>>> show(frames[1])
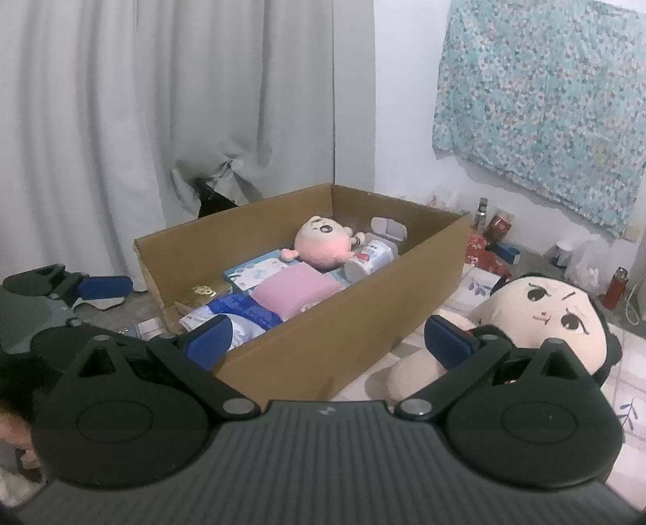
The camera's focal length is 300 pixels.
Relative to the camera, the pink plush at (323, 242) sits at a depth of 19.0 in.
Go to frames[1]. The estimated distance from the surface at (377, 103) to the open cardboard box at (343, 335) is 49.0 in.
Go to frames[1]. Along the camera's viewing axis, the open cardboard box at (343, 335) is 10.2 in out.
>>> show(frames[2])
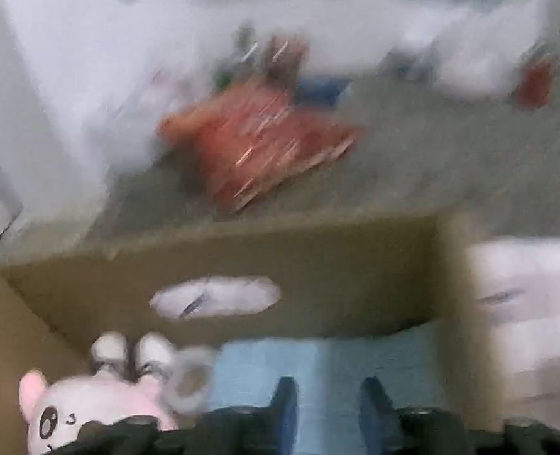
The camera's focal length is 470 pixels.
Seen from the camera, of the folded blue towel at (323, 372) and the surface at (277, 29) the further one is the surface at (277, 29).
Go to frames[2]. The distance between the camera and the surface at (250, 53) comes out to 55.5 in.
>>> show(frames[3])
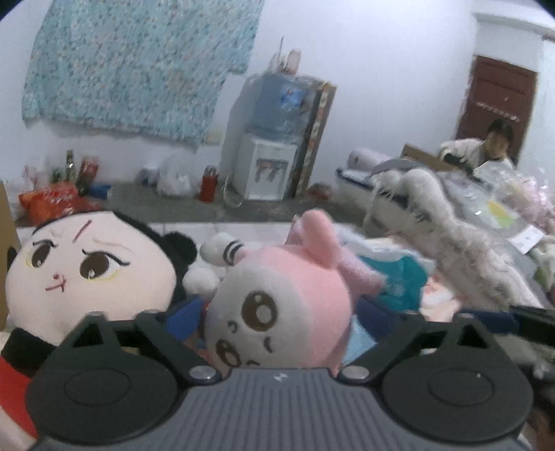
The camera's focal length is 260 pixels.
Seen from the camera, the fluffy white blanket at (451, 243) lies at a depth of 12.8 in.
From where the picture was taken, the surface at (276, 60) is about 48.8 in away.
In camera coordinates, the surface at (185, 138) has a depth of 55.3 in.
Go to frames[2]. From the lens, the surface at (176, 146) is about 48.7 in away.
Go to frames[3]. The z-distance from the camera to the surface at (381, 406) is 1.8 in.
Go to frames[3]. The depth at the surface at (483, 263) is 10.8 in.
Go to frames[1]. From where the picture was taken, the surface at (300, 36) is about 46.5 in away.
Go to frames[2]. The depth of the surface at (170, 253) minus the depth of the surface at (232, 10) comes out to -43.8 in.
